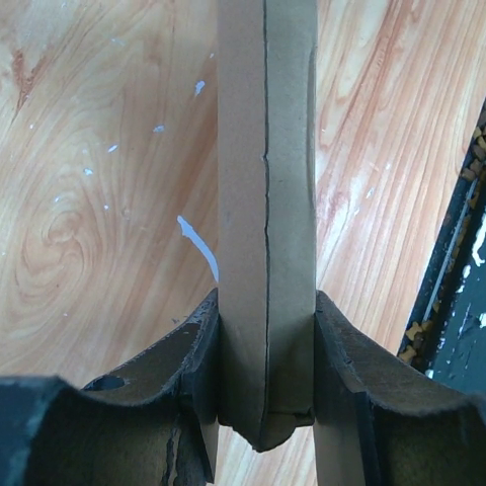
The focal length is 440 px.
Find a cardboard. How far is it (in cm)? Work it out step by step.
Location: (266, 27)
Edge pixels: (220, 225), (315, 225)
Apparent size = 315 − 220 = 95 px
Physical size ≈ 2.5 cm
Depth = focal length × physical size / apparent size = 440 × 2.5 / 95 = 11.6 cm
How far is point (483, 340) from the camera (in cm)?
23.3
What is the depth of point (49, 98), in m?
0.18
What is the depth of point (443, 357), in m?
0.23
